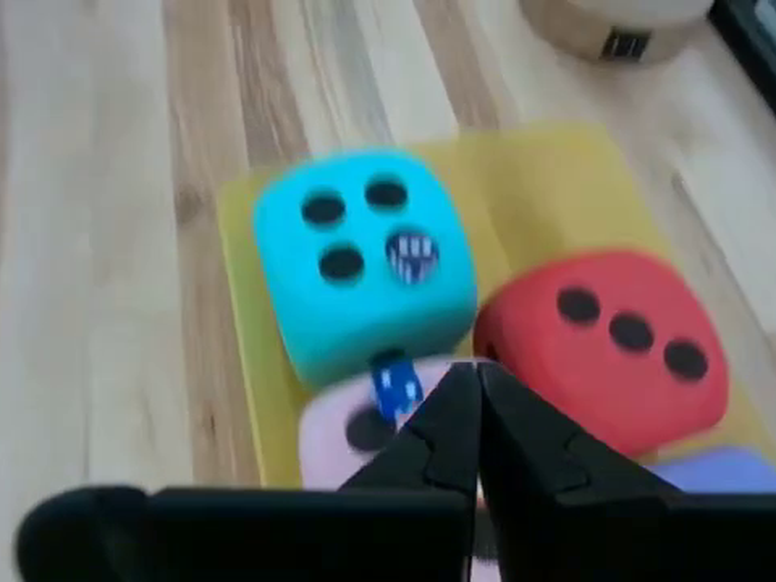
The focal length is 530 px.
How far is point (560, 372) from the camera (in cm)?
18.8
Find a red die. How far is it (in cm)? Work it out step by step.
Pixel: (595, 325)
Endpoints: (525, 275), (722, 414)
Span in pixels = sqrt((722 - 525)^2 + (414 - 275)^2) = 241 px
Physical span: about 8.7 cm
Depth = focal length * physical span / span in pixels = 530 * 8.7 / 241 = 19.1 cm
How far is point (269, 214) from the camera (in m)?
0.205
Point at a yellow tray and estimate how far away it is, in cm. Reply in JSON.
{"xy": [539, 180], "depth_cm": 32.7}
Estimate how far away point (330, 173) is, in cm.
21.4
